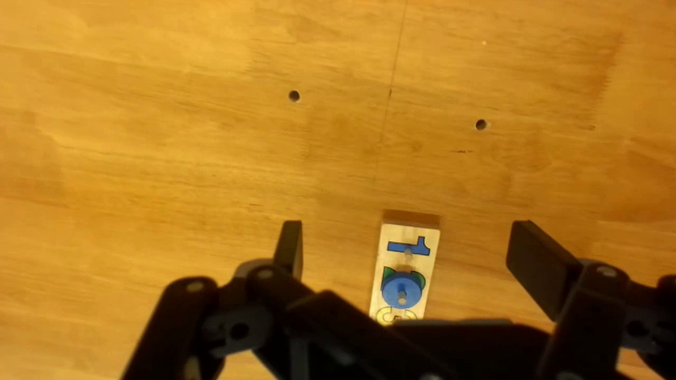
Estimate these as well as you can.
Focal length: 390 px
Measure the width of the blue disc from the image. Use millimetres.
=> 36
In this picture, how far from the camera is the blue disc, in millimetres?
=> 365
